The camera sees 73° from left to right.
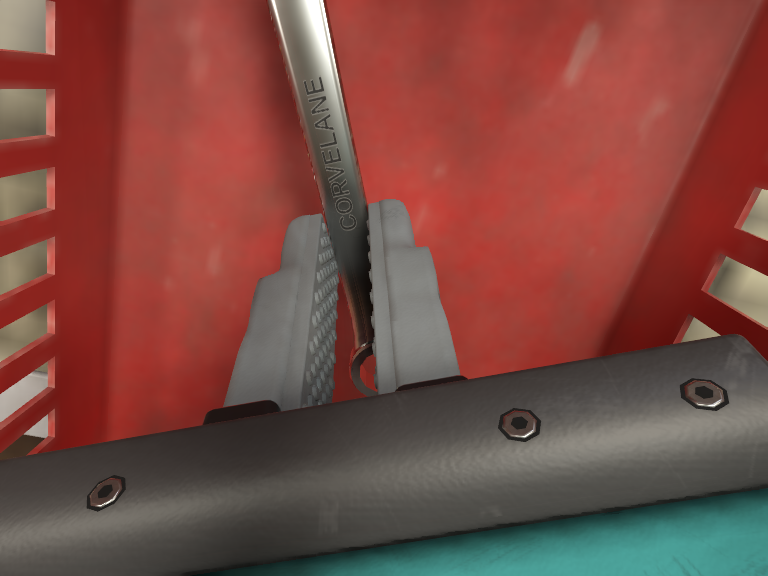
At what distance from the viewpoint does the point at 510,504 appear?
0.170ft

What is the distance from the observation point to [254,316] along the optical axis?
0.361 ft

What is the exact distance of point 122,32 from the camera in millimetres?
180

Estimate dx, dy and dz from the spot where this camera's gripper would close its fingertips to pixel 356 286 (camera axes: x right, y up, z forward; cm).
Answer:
(0.1, -1.4, 0.3)

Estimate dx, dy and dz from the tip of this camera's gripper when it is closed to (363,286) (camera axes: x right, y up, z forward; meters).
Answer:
(0.003, -0.014, 0.003)

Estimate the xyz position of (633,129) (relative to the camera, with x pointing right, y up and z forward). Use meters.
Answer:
(0.096, 0.061, 0.197)

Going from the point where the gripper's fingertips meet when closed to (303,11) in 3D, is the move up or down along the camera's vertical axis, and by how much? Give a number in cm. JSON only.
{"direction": "up", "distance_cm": 5.3}

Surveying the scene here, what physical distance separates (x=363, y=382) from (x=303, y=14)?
0.106 metres

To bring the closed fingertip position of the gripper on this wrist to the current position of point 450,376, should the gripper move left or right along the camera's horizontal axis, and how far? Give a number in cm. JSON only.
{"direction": "right", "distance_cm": 2.0}

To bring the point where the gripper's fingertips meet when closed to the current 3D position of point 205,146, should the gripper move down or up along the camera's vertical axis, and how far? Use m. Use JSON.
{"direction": "up", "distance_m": 0.039}

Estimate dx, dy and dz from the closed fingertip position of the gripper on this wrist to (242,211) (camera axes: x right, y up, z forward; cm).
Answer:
(-4.8, 1.6, 5.6)

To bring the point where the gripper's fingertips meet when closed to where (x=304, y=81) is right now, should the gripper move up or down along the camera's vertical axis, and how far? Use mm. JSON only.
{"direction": "up", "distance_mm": 38}

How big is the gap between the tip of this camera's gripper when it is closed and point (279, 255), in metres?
0.072

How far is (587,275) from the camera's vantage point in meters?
0.221

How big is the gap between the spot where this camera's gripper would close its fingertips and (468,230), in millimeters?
75

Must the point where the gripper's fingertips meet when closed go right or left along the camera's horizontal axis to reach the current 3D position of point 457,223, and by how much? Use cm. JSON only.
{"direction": "right", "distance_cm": 3.9}

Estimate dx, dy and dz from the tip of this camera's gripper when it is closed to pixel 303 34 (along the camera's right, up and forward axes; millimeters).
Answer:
(-11, 49, -23)

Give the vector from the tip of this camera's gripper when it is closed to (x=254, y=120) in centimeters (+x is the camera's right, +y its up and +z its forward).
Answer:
(-4.0, 4.8, 4.2)
